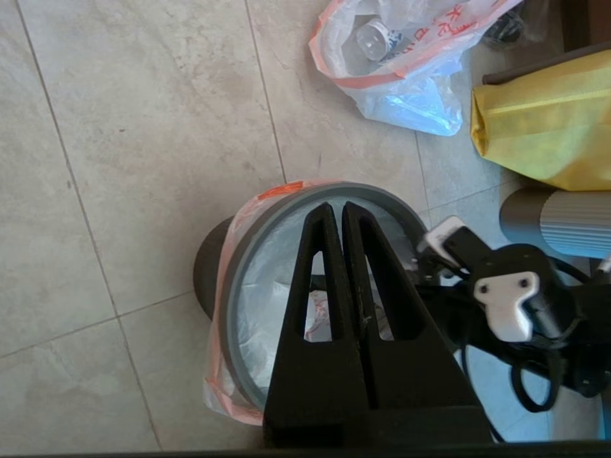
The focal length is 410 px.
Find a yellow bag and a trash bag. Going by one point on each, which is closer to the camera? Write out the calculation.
Yellow bag: pixel (591, 124), depth ≈ 72.5 cm
Trash bag: pixel (398, 88), depth ≈ 61.4 cm
Depths: 61.4 < 72.5
Closer: trash bag
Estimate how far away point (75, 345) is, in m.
0.569
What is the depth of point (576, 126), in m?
0.745
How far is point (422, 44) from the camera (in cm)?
57.1
